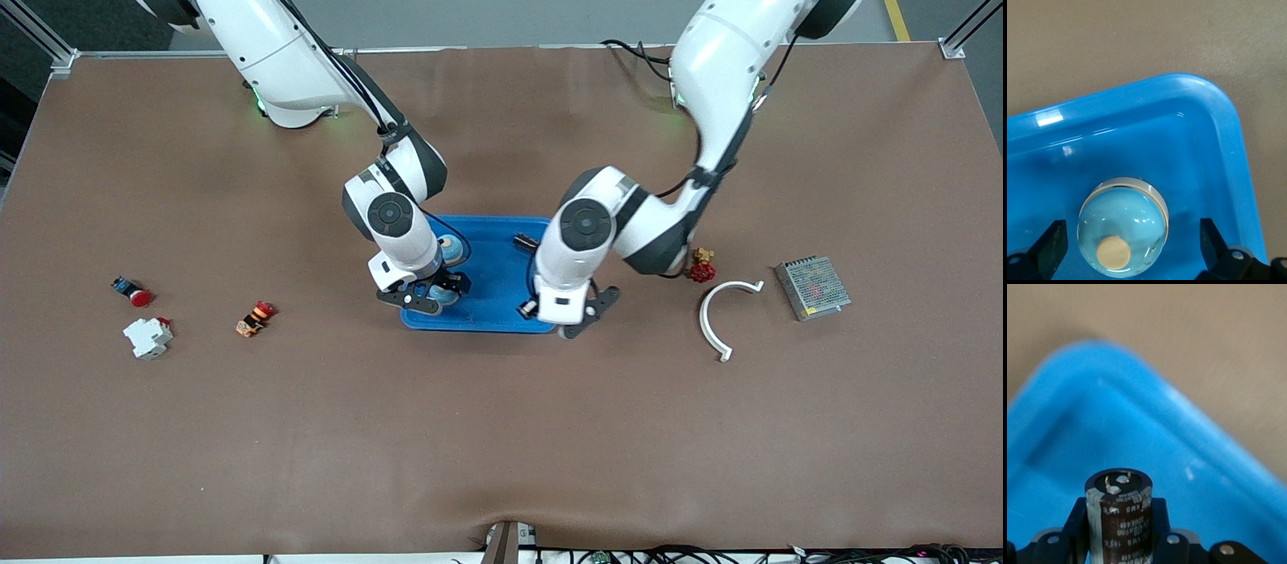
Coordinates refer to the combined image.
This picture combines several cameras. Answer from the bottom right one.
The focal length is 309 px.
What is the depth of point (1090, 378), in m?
0.17
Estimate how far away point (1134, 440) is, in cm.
19.6
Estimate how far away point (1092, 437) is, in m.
0.19
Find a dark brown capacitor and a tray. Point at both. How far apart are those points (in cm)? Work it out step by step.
Dark brown capacitor: at (1119, 534), depth ≈ 12.7 cm
Tray: at (1121, 423), depth ≈ 19.3 cm
Offset in the image plane ≈ 4.3 cm
Depth offset = 19.3 - 12.7 = 6.6 cm
Total distance = sqrt(offset in the image plane^2 + depth offset^2) = sqrt(4.3^2 + 6.6^2) = 7.9 cm
